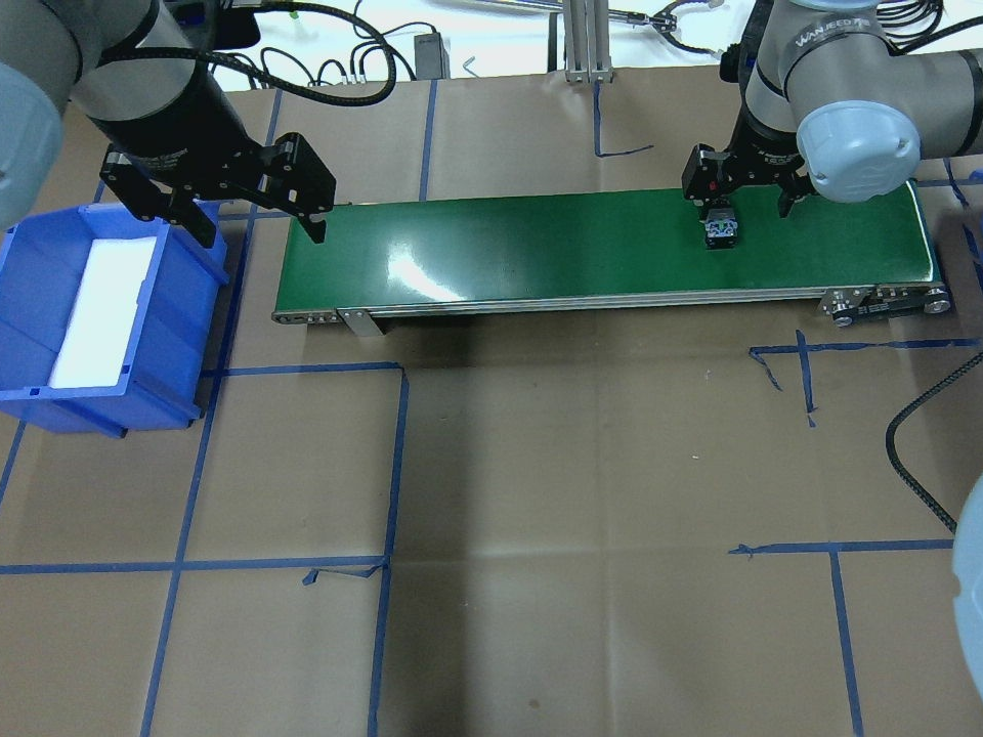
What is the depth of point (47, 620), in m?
0.796
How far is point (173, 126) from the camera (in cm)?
43.0
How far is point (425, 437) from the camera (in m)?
0.855
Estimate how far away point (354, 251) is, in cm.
88.8
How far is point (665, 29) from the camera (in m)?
1.216
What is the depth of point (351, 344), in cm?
91.1
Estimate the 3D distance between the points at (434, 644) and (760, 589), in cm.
35.2
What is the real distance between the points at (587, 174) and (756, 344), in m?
0.341
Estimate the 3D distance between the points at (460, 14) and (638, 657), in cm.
109.3
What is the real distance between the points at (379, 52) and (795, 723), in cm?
114.4
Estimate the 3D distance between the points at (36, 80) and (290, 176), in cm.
20.3
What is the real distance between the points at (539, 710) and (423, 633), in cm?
14.7
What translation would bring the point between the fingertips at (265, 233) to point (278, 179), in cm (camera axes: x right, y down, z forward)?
3.6, -2.9, -6.0
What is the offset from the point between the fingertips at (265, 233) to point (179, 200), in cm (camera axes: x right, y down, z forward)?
-2.9, -1.1, -7.3
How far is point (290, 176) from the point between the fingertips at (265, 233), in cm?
10.4
